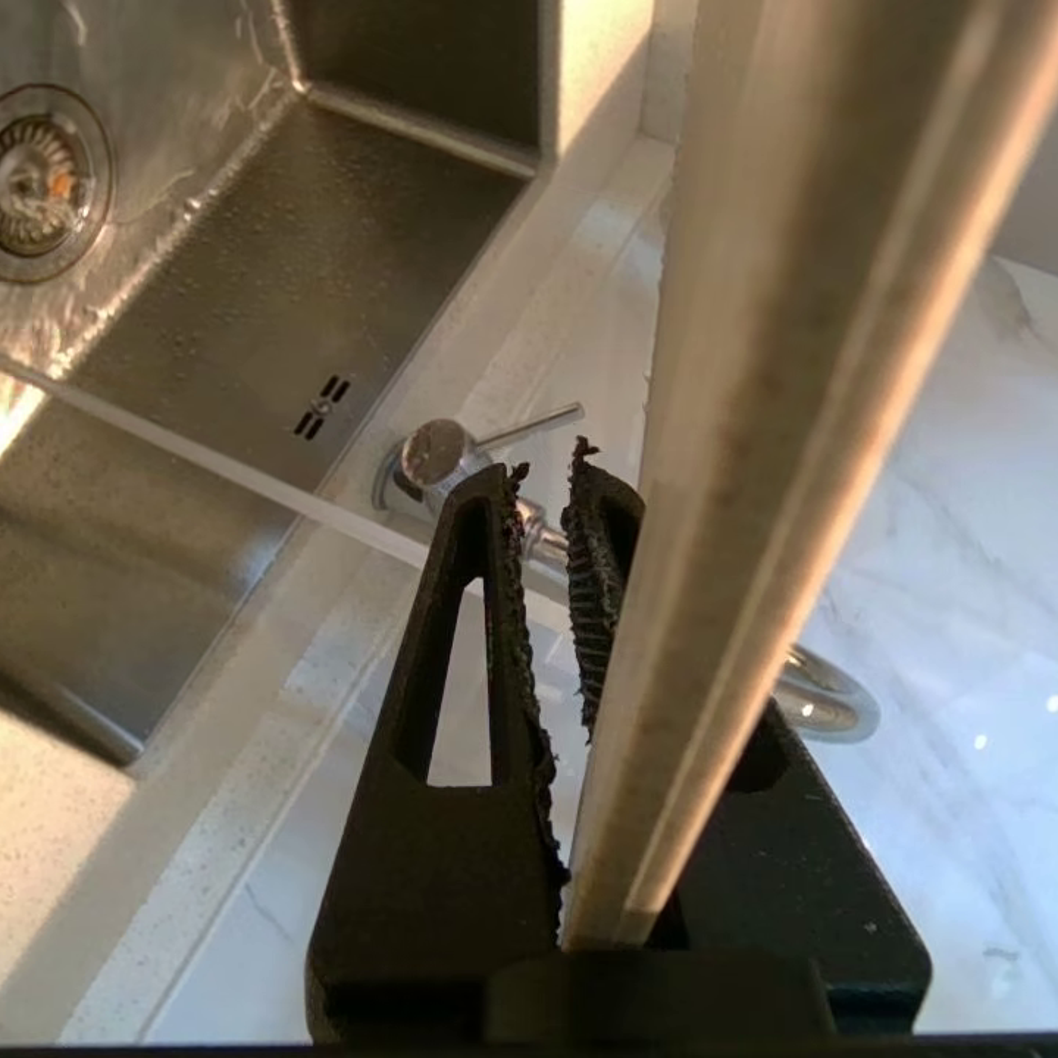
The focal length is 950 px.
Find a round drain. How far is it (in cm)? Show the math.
Pixel: (34, 156)
Edge pixels: (33, 85), (33, 281)
Size in pixels = 281 - 85 = 196 px
Real size ≈ 10.2 cm
Distance from the camera = focal length * real size / size in pixels = 950 * 10.2 / 196 = 49.4 cm
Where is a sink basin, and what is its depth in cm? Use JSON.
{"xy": [47, 560], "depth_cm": 54.2}
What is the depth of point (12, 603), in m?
0.533
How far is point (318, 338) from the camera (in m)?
0.583
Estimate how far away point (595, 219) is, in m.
0.712
